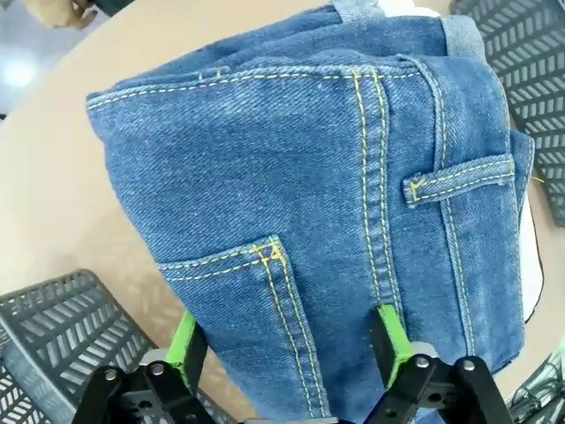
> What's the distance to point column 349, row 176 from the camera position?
approx. 109 millimeters
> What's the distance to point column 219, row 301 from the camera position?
approx. 111 millimeters
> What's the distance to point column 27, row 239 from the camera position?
approx. 231 millimeters
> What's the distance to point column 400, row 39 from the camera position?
approx. 113 millimeters
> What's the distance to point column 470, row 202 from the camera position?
approx. 119 millimeters
